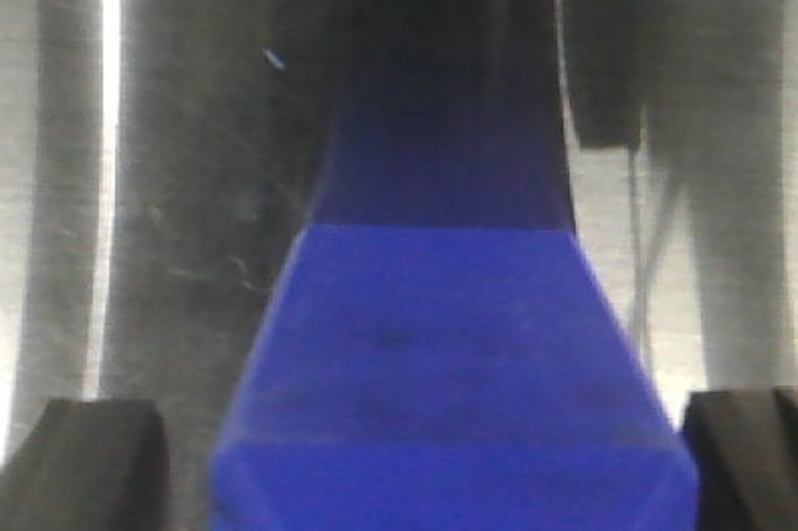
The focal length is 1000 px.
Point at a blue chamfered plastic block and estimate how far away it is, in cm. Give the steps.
Location: (455, 477)
Edge pixels: (215, 463), (691, 463)
Span in the image = 691 - 215 = 476 px
Real span: about 4.3 cm
Depth = focal length * real span / span in the image = 1000 * 4.3 / 476 = 9.0 cm
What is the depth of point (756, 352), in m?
0.154
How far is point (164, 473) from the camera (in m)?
0.110
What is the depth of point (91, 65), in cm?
14.5
